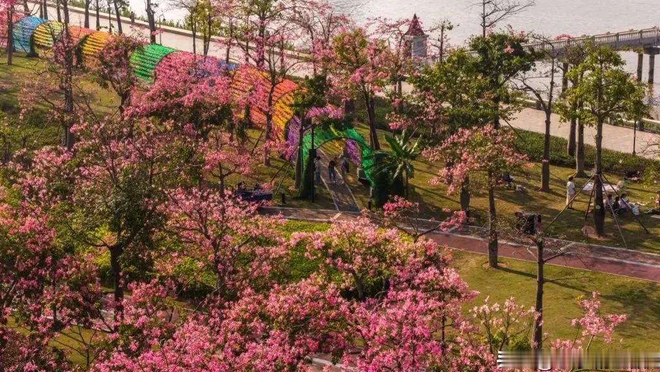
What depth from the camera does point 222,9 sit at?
179ft

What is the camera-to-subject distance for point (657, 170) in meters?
39.3

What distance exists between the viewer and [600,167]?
133 feet

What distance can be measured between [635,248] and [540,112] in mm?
27860

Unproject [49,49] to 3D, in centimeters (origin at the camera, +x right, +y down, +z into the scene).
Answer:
(-2010, -977, 6428)

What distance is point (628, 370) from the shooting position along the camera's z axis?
23.1 metres

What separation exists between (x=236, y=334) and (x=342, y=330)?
9.72 feet

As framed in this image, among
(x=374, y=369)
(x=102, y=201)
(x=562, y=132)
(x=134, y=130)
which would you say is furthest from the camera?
(x=562, y=132)

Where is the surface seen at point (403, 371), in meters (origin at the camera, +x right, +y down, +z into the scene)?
(1.87, 4.70, 22.71)

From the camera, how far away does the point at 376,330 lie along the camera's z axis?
2343 cm

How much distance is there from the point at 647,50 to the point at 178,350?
58.0 metres

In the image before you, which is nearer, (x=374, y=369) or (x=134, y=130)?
(x=374, y=369)

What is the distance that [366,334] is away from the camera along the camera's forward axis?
23.9 meters

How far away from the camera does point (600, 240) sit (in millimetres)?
40266

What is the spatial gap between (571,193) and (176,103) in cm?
1999

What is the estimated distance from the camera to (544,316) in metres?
32.3

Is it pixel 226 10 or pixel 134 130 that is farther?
pixel 226 10

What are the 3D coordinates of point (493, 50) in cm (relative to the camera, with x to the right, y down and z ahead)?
(876, -729, 4815)

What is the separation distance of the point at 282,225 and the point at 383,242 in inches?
298

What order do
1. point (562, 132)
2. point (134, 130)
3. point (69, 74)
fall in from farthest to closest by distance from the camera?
point (562, 132), point (69, 74), point (134, 130)

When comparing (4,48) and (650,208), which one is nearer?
(650,208)

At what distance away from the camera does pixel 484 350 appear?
76.6 ft

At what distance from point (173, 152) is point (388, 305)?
38.4ft
